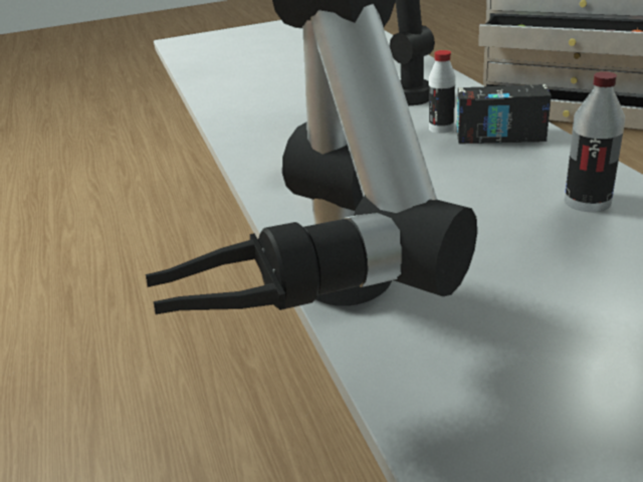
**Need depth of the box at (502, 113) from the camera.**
4.2 ft

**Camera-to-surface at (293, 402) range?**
5.4 ft

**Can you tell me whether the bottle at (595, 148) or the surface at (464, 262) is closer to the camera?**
The surface at (464, 262)

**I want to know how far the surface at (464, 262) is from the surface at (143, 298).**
4.8 ft

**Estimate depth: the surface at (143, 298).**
6.7 ft

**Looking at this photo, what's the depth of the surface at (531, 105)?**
4.1 ft

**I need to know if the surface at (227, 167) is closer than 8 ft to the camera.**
Yes

